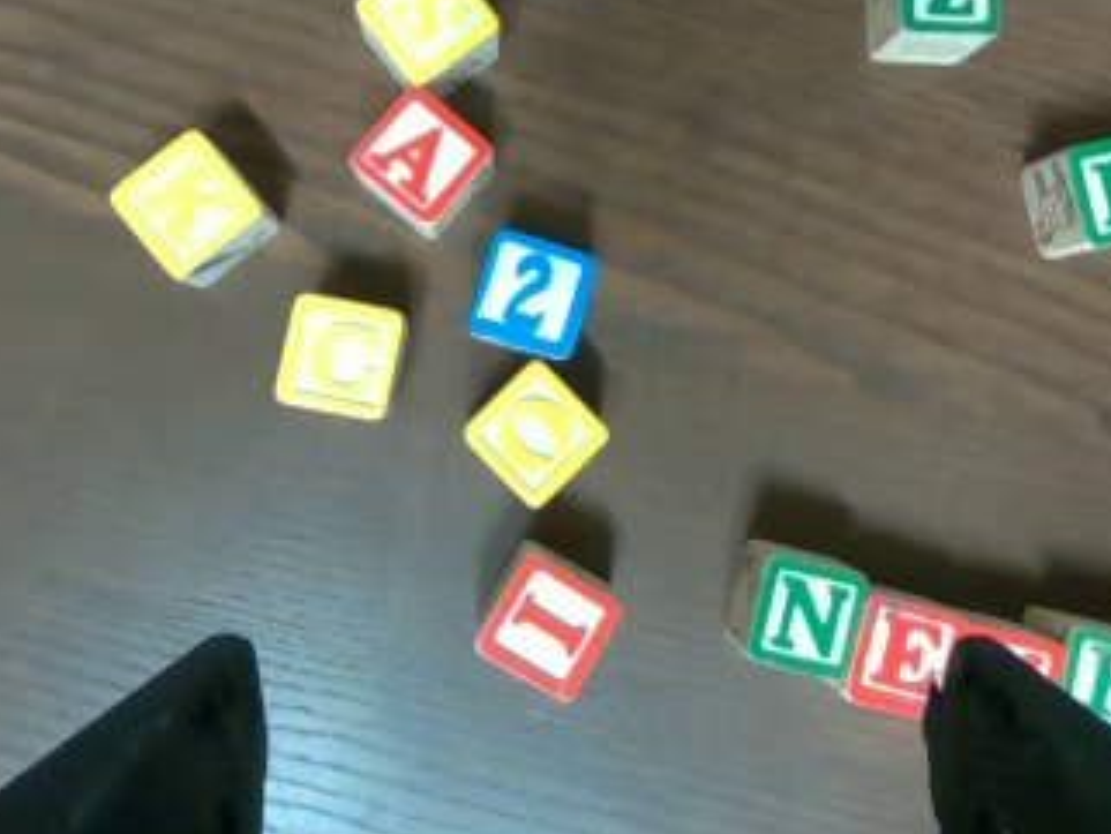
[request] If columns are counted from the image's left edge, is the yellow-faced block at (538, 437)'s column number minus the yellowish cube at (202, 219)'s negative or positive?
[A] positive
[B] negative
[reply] A
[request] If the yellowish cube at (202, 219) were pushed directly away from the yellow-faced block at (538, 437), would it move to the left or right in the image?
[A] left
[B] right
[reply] A
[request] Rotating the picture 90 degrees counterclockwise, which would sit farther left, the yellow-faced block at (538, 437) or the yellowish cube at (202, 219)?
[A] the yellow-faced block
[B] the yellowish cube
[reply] B
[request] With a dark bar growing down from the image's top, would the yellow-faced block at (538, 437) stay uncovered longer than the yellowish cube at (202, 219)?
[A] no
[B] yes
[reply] B
